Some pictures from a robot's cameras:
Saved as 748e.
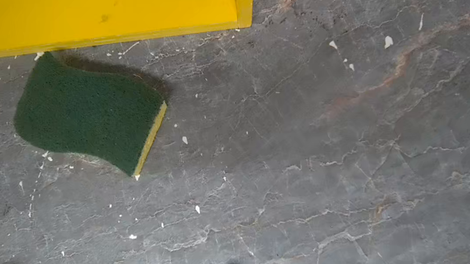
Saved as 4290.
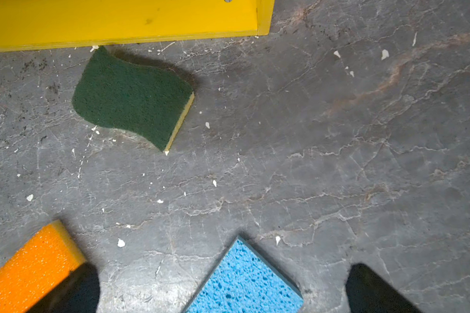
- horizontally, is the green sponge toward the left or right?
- Left
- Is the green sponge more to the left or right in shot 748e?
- Left
